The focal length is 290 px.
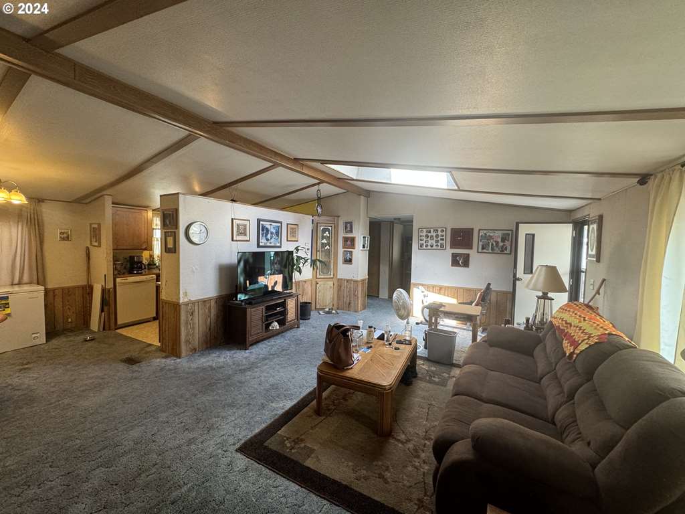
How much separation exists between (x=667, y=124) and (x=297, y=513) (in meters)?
2.84

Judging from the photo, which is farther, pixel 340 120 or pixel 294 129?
pixel 294 129

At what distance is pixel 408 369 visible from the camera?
129 inches

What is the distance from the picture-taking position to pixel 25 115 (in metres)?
2.24

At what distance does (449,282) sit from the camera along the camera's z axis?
234 inches

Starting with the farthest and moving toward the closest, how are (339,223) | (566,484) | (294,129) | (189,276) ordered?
(339,223) → (189,276) → (294,129) → (566,484)

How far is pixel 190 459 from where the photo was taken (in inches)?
80.6

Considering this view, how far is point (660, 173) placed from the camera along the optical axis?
83.6 inches

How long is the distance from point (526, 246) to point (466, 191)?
72.6 inches

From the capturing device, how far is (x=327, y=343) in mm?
2590

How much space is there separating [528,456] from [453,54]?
1.83m

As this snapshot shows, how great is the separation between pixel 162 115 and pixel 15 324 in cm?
391

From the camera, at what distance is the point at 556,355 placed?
2.47 meters

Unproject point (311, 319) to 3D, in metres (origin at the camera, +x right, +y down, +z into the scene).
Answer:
(-0.63, 1.27, 5.88)

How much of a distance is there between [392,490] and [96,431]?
2345 mm

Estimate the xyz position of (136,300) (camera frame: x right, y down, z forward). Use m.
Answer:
(-3.67, 0.77, 5.15)

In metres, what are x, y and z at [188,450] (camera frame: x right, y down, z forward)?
(-1.14, 1.43, 2.13)

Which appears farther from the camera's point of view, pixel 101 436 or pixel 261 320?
pixel 261 320

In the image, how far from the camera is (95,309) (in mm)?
4887

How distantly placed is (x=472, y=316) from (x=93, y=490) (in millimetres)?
4117

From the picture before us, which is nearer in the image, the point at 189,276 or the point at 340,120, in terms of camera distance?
the point at 340,120

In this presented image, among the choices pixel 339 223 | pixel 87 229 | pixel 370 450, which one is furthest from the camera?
pixel 339 223

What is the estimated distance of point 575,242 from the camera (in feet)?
15.3
